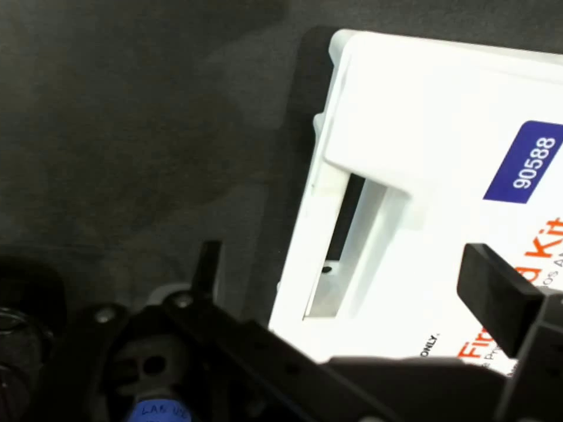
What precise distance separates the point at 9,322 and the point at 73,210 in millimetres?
72

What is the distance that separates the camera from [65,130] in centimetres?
22.7

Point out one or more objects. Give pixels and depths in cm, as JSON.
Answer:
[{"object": "case", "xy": [445, 234], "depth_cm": 20.9}]

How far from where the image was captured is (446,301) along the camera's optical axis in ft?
0.77

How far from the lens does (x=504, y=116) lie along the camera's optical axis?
0.18m

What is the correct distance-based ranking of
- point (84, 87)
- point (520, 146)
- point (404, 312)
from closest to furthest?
point (520, 146)
point (84, 87)
point (404, 312)

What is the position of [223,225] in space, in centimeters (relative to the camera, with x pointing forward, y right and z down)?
(27.7, -3.7, 0.9)

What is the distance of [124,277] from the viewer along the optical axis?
11.49 inches

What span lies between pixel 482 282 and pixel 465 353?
5.19 inches

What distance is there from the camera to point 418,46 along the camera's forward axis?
176mm

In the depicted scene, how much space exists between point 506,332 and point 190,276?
212 millimetres

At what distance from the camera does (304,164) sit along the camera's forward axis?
257 mm

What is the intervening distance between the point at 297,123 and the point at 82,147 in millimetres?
120

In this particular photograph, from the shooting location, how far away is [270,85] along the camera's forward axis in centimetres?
22.6

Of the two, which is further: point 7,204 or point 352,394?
point 7,204

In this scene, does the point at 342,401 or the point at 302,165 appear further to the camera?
the point at 302,165

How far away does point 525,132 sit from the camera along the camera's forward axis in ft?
0.60

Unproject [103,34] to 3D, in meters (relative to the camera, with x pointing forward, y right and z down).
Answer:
(0.201, -0.085, -0.084)
